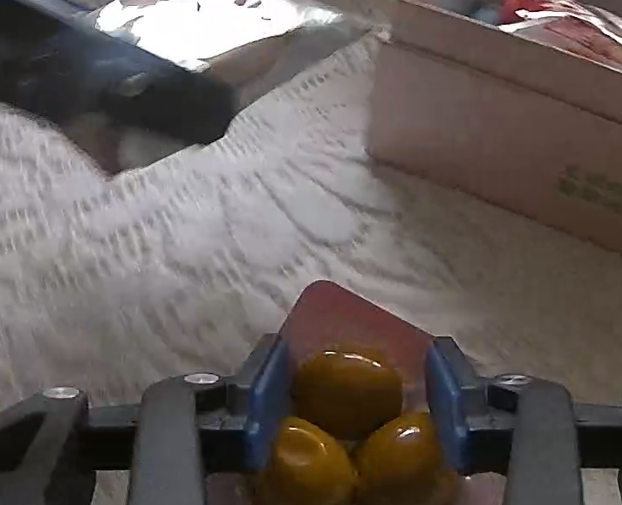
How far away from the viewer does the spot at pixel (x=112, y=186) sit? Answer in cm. About 22.3 centimeters
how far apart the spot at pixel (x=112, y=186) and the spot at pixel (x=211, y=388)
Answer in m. About 0.140 meters
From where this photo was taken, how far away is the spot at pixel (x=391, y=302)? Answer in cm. About 19.3 centimeters
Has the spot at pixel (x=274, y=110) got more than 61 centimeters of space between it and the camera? No
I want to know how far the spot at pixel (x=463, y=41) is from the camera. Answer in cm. About 20.5 centimeters
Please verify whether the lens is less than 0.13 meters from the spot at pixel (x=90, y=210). No
